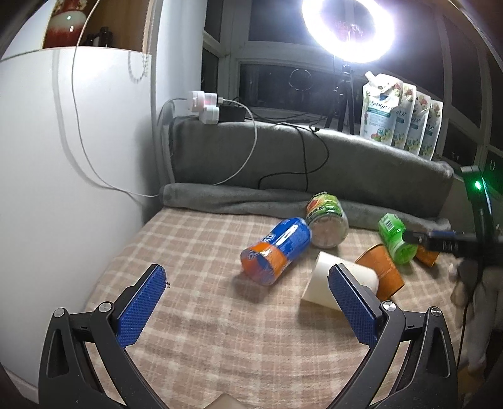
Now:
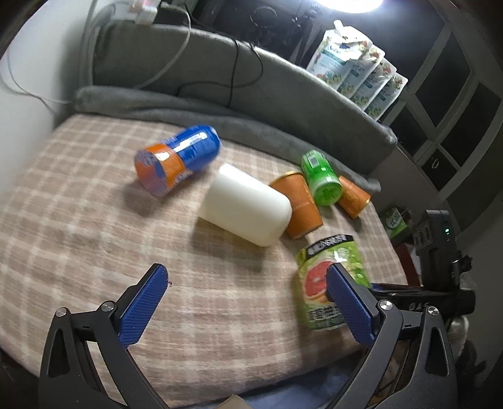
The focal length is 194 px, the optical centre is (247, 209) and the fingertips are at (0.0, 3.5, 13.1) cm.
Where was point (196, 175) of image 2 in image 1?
[294, 262]
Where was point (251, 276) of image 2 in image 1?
[348, 340]
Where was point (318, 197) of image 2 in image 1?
[398, 258]
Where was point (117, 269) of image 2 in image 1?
[236, 347]
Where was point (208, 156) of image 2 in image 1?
[302, 245]
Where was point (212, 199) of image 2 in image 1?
[313, 284]
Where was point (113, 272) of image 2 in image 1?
[231, 349]
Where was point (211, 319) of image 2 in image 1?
[315, 379]
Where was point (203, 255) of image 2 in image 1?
[309, 330]
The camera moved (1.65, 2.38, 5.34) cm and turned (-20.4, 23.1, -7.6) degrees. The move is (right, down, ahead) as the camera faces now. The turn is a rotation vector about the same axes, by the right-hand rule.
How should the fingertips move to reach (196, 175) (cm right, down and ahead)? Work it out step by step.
Same point in image 1: (294, 262)
Lens distortion: too large to triangulate
Depth ≈ 28.1 cm
Right of the camera ≈ -7.8 cm
Down from the camera ≈ -5.1 cm
From the fingertips = (right, down, depth) - fingertips = (-7.8, -5.1, 28.1) - (0.0, 3.5, 13.1) = (-7.8, -8.6, 15.0) cm
Between the fingers? no
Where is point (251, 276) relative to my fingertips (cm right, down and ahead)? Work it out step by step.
Same point in image 1: (348, 340)
Lens distortion: too large to triangulate
Depth ≈ 21.5 cm
Right of the camera ≈ 0.4 cm
Down from the camera ≈ 7.8 cm
From the fingertips = (right, down, depth) - fingertips = (0.4, 7.8, 21.5) - (0.0, 3.5, 13.1) = (0.4, 4.3, 8.4) cm
Between the fingers? no
